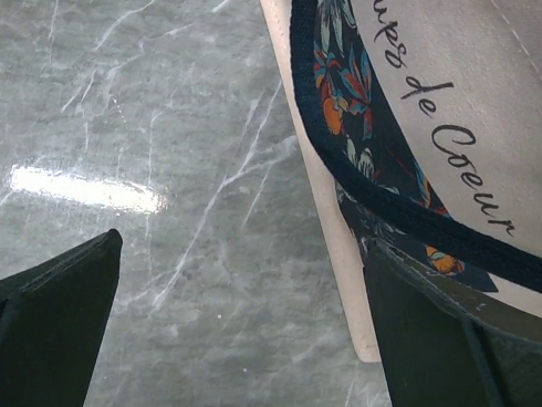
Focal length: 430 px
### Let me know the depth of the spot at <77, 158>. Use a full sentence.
Along the camera's viewing axis, the spot at <77, 158> is 0.315 m out.

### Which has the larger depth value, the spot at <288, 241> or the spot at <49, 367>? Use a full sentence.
Between the spot at <288, 241> and the spot at <49, 367>, the one lying at greater depth is the spot at <288, 241>.

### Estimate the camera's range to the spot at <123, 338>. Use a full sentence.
The distance from the camera to the spot at <123, 338> is 0.306 m.

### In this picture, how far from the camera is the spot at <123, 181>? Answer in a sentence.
The camera's distance to the spot at <123, 181> comes out to 0.322 m.

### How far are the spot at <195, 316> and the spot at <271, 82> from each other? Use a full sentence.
The estimated distance from the spot at <271, 82> to the spot at <195, 316> is 0.201 m.

